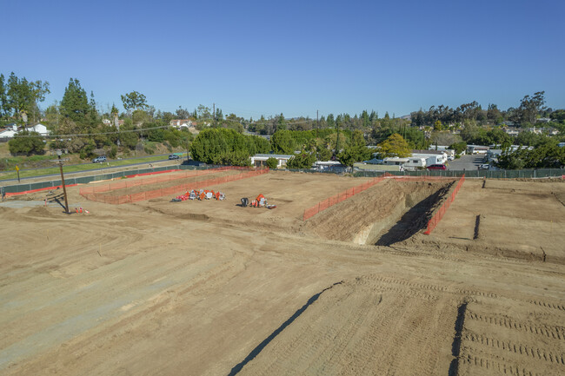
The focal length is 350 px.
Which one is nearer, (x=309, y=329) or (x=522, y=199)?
(x=309, y=329)

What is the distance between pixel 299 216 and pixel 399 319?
17320mm

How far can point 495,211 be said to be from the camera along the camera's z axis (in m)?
30.7

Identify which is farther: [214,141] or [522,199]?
[214,141]

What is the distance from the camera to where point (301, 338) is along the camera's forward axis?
449 inches

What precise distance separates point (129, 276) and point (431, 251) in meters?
16.7

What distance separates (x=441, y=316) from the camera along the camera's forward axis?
12.9 meters

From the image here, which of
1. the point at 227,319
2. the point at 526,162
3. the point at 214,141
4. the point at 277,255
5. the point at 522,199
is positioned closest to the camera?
the point at 227,319

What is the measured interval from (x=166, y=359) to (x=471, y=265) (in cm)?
1532

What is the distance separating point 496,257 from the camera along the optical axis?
64.8ft

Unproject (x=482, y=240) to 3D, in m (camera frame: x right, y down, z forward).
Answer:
(12.78, 3.33, 22.28)

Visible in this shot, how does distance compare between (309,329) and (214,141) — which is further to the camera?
(214,141)

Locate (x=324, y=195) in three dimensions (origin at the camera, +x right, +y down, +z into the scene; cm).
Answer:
(479, 89, 3969)

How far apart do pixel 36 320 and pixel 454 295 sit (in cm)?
1633

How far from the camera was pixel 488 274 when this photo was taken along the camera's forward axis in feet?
55.2

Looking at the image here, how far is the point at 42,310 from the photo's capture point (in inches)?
537

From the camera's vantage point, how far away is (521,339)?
11.2m

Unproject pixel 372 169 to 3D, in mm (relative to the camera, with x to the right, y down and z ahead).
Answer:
(16285, -3304, 63250)

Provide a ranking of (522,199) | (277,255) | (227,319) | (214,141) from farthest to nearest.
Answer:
(214,141) → (522,199) → (277,255) → (227,319)

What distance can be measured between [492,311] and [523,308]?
1351 millimetres

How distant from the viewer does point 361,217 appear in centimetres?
3344

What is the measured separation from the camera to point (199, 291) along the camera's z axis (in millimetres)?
15430

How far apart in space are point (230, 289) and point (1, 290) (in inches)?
397
